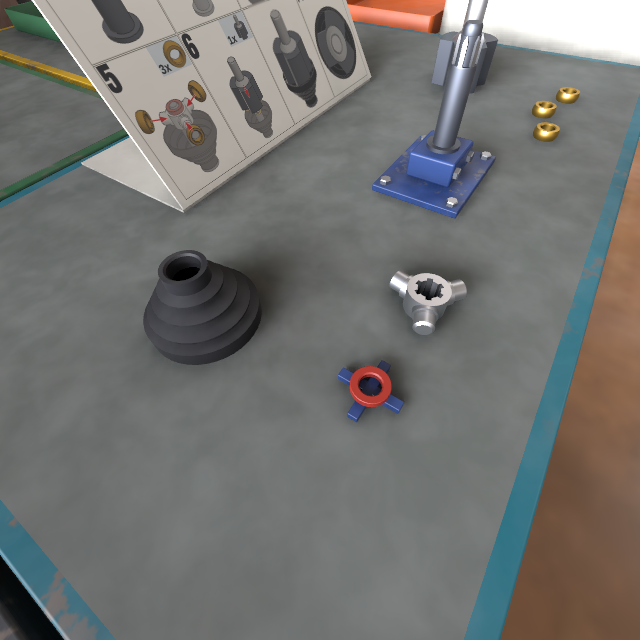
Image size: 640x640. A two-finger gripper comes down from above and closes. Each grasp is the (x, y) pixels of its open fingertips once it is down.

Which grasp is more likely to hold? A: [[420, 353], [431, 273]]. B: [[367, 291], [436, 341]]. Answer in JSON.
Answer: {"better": "A", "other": "slips"}

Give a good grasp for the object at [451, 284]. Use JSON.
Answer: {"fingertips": [[381, 280], [449, 328]]}

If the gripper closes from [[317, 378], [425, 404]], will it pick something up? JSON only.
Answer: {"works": true}

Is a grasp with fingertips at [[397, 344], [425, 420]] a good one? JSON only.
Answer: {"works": false, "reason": "misses"}

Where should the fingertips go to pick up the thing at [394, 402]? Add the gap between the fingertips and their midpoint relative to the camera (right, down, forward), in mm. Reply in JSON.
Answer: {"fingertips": [[321, 379], [420, 403]], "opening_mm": 72, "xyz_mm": [36, 51, 250]}

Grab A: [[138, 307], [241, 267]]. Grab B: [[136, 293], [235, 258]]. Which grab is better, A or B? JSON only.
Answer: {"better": "A", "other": "slips"}

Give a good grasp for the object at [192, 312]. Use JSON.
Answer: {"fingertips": [[140, 306], [241, 268]]}

